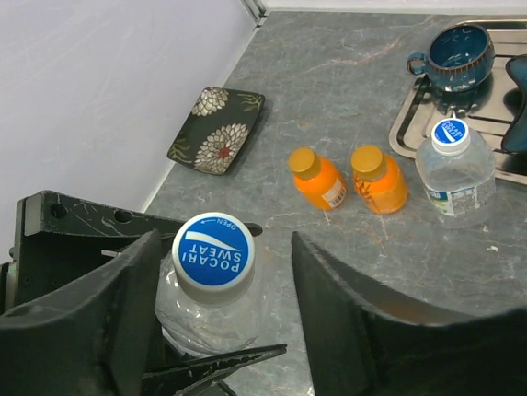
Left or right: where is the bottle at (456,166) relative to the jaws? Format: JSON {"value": "right"}
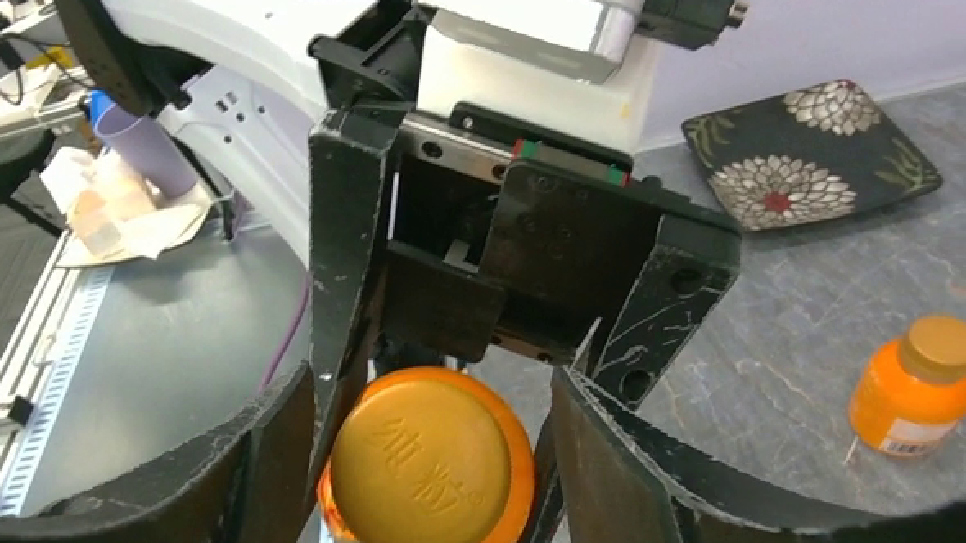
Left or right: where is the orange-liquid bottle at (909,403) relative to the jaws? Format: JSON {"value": "right"}
